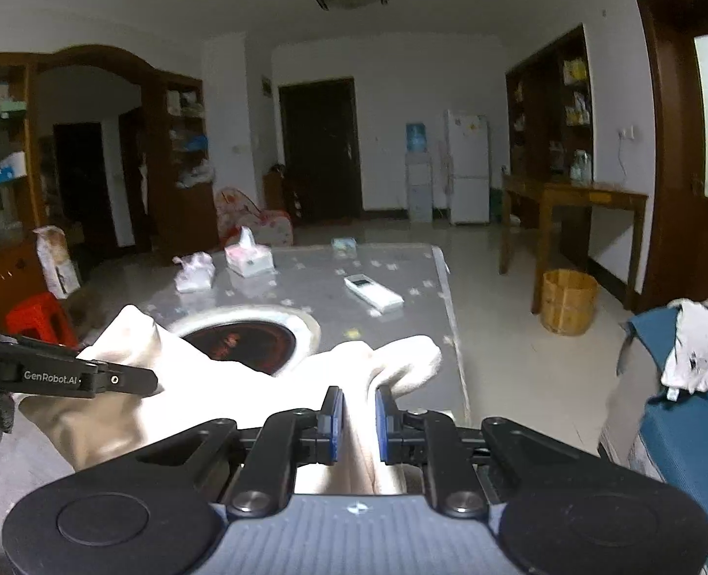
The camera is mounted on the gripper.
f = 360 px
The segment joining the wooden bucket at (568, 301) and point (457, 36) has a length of 4.1 m.
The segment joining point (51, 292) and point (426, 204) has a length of 4.3 m.
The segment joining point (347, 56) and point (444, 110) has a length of 1.5 m.
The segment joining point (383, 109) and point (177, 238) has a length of 3.0 m.
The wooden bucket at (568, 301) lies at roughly 1.7 m from the camera.
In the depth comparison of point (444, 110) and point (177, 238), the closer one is point (177, 238).
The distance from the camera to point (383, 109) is 4.4 m.
